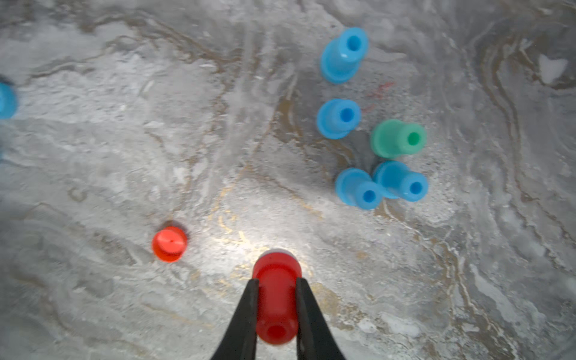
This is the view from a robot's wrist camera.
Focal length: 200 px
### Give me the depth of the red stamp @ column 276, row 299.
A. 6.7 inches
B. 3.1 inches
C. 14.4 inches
B.

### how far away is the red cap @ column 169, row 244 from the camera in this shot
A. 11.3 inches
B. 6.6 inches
B.

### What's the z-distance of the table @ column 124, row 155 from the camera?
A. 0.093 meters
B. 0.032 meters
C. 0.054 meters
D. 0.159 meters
D.

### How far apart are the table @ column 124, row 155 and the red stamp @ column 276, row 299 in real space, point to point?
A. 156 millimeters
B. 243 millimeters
A.

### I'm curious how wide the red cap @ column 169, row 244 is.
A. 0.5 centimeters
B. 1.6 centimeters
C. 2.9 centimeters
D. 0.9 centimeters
C.

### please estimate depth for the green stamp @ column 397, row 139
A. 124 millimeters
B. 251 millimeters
A.

